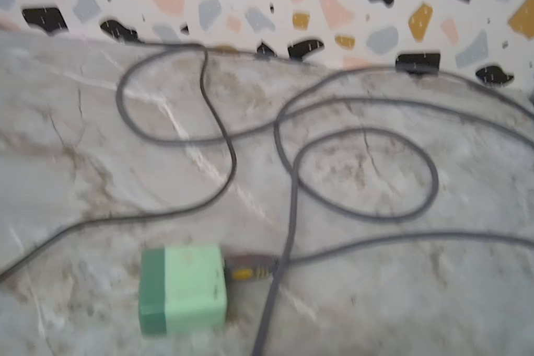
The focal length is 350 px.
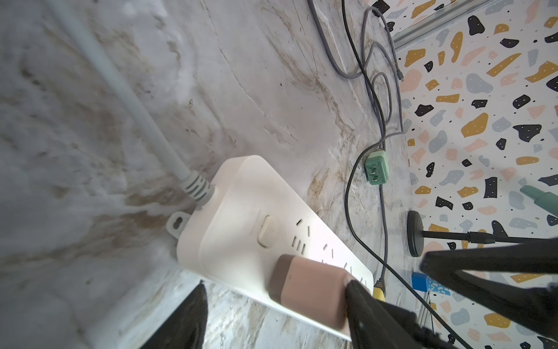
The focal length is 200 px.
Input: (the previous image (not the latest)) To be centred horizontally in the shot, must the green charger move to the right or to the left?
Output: Right
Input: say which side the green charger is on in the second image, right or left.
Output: Right
